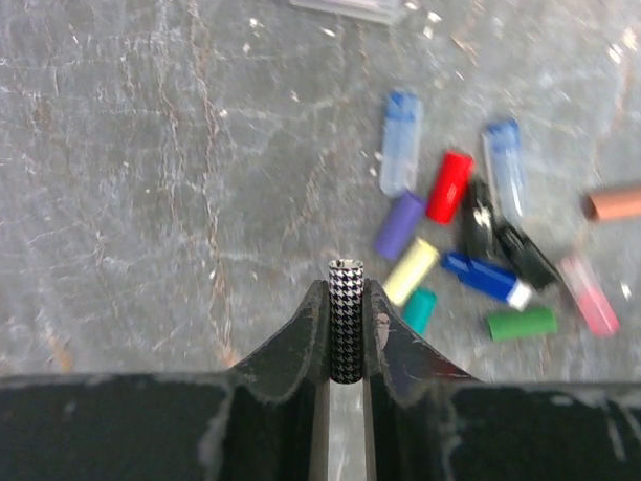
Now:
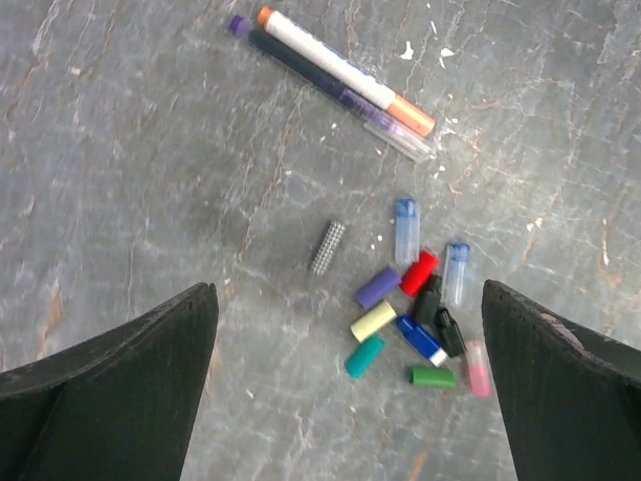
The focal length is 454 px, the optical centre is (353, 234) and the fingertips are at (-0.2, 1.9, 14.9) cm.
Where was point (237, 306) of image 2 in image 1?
[236, 300]
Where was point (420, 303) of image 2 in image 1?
[468, 228]
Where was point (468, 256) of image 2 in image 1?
[520, 137]
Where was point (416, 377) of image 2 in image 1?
[495, 330]
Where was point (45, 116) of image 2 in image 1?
out of view
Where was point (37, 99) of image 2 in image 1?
out of view
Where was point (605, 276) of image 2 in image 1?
out of view
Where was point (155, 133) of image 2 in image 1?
[55, 127]
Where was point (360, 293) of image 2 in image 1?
[379, 240]
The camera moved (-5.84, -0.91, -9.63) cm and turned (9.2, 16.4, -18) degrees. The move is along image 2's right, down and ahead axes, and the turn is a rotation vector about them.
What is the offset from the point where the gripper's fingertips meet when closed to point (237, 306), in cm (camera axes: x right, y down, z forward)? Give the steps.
Match in image 1: (236, 300)
Lens distortion: small
Corrected for the turn = (236, 300) rotated by (-9.2, -16.4, 18) degrees = (46, 321)
Shift in x = 46 - 237 = -191 px
Pixels from centre = 46 - 353 = -307 px
Depth = (focal length · move right - pixels from centre · move ahead) / shift = (454 · (-5.84) - (-307) · (-9.63)) / (-191) = (-2651.36 - 2956.41) / (-191) = -5607.77 / (-191) = 29.4 cm
Right of the camera = (x - centre x) · depth / focal length = (237 - 353) · 29.4 / 454 = -7.5 cm
Down from the camera = (y - centre y) · depth / focal length = (306 - 234) · 29.4 / 454 = 4.7 cm
From the fingertips = (right, down, depth) - fingertips = (-7.5, 4.7, 29.4) - (-0.2, 1.9, 14.9) = (-7.3, 2.8, 14.5) cm
Between the fingers? no
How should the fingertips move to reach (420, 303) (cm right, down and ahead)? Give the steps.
Match in image 1: (468, 228)
Lens distortion: small
Corrected for the turn = (468, 228) rotated by (-9.2, -16.4, 18) degrees = (323, 315)
Shift in x = 323 - 420 = -97 px
Pixels from centre = 323 - 353 = -30 px
Depth = (focal length · move right - pixels from centre · move ahead) / shift = (454 · (-5.84) - (-30) · (-9.63)) / (-97) = (-2651.36 - 288.9) / (-97) = -2940.26 / (-97) = 30.3 cm
Right of the camera = (x - centre x) · depth / focal length = (420 - 353) · 30.3 / 454 = 4.5 cm
Down from the camera = (y - centre y) · depth / focal length = (303 - 234) · 30.3 / 454 = 4.6 cm
From the fingertips = (right, down, depth) - fingertips = (4.5, 4.6, 30.3) - (-0.2, 1.9, 14.9) = (4.7, 2.7, 15.4) cm
Between the fingers? no
